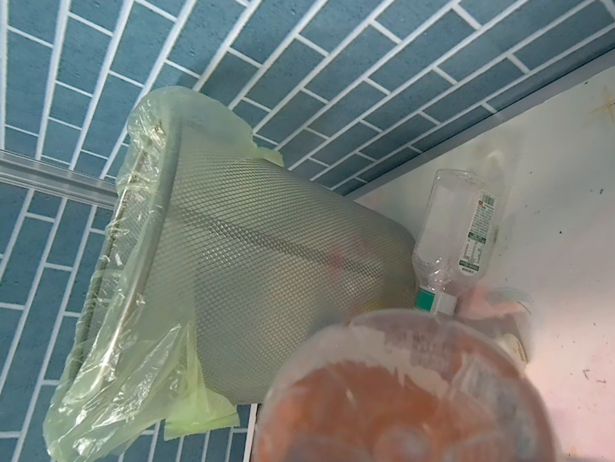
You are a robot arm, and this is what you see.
What's the depth to the surface at (479, 128) (inches)? No need to be exact.
About 18 inches.
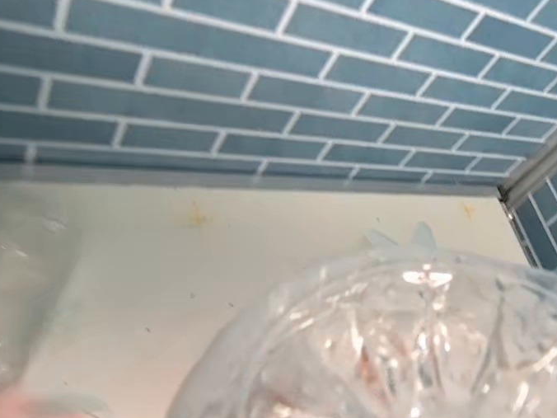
What's the depth to the surface at (224, 347) (inches)? No need to be exact.
About 3 inches.
